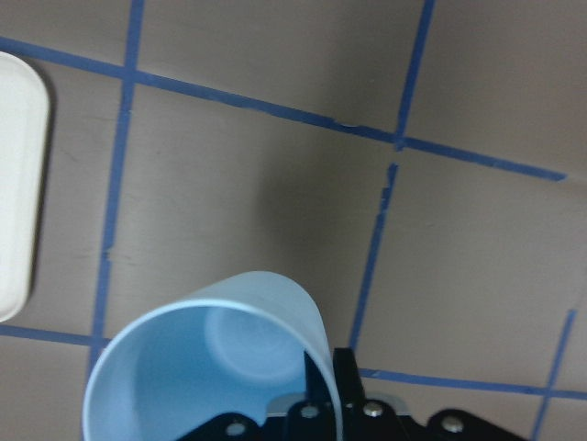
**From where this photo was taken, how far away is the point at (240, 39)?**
From the viewpoint of this photo, the point at (240, 39) is 35.8 cm away.

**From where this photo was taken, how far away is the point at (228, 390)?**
From the viewpoint of this photo, the point at (228, 390) is 20.2 cm away.

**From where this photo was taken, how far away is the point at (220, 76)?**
From the viewpoint of this photo, the point at (220, 76) is 36.2 cm away.

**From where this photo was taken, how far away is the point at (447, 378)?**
From the viewpoint of this photo, the point at (447, 378) is 46.1 cm away.

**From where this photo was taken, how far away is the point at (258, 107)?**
From the viewpoint of this photo, the point at (258, 107) is 37.2 cm away.

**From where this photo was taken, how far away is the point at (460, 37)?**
From the viewpoint of this photo, the point at (460, 37) is 39.0 cm away.

